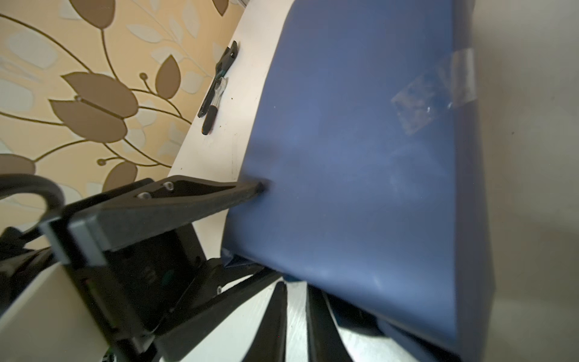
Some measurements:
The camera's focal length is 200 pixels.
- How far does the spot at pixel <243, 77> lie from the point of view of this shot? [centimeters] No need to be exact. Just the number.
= 43
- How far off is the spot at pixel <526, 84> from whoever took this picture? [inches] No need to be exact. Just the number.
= 5
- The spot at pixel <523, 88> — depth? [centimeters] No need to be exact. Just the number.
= 12
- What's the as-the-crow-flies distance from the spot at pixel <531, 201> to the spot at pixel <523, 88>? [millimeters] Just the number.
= 65
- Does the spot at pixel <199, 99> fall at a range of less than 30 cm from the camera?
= No
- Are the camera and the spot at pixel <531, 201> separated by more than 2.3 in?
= Yes
